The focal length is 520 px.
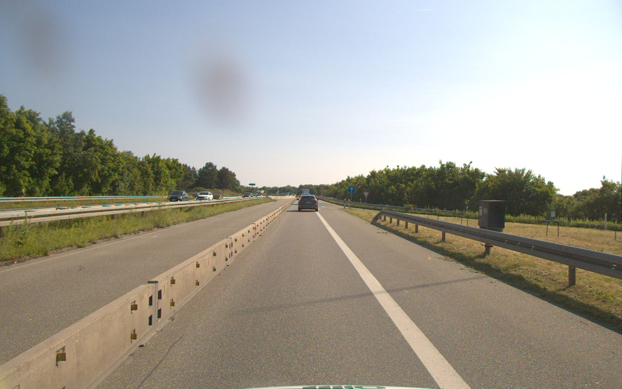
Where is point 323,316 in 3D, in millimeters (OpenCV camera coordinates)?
(97, 1499, 6573)

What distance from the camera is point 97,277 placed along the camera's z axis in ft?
31.0

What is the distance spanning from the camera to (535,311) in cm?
698

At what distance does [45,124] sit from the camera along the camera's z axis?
186ft

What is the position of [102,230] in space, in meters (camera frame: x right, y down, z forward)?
(-6.85, 1.21, 16.80)

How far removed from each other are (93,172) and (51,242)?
167 ft

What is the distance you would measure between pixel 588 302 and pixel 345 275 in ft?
14.0

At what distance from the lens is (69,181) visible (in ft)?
182

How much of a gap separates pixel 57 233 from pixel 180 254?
3.94 metres

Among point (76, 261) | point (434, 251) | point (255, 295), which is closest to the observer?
point (255, 295)

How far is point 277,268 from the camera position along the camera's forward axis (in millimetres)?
10616

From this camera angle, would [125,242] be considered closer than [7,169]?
Yes

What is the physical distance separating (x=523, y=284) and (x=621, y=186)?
147 feet

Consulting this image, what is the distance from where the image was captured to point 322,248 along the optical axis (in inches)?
586

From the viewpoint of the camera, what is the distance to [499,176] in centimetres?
5926

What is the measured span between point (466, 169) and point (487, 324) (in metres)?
61.1

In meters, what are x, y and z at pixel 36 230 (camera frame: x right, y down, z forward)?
(-7.50, 1.01, 14.02)

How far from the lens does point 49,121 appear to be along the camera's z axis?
2236 inches

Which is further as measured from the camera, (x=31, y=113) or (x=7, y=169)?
(x=31, y=113)

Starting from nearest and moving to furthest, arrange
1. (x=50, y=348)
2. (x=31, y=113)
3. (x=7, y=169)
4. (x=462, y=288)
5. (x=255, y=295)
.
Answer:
1. (x=50, y=348)
2. (x=255, y=295)
3. (x=462, y=288)
4. (x=7, y=169)
5. (x=31, y=113)

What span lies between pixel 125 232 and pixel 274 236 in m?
5.30

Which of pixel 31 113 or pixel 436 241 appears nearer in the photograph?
pixel 436 241

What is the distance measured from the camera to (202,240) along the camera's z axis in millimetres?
17189
